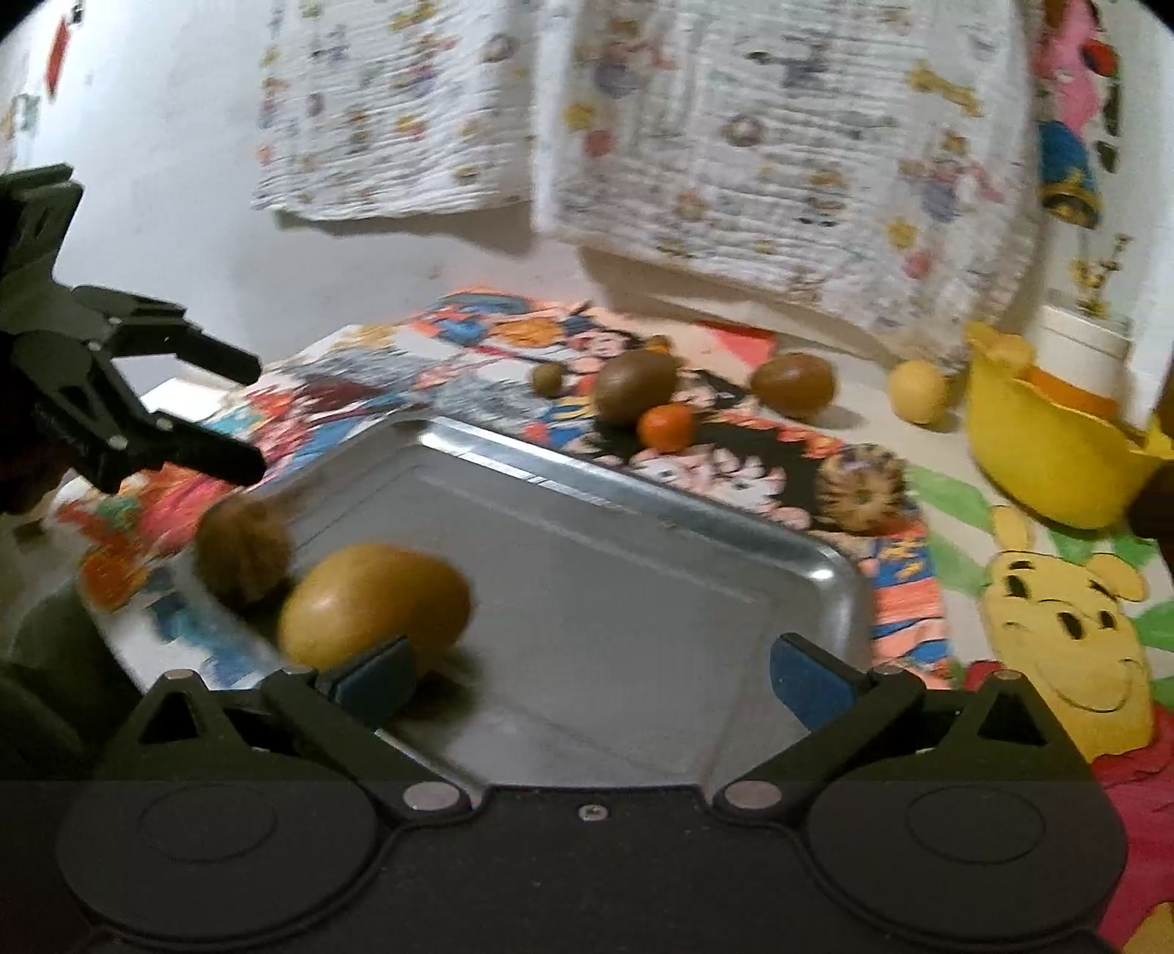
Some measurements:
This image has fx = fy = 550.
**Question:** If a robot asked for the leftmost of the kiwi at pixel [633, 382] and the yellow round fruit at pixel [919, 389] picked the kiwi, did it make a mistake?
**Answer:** no

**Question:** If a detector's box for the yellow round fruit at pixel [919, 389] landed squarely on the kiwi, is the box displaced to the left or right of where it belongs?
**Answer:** left

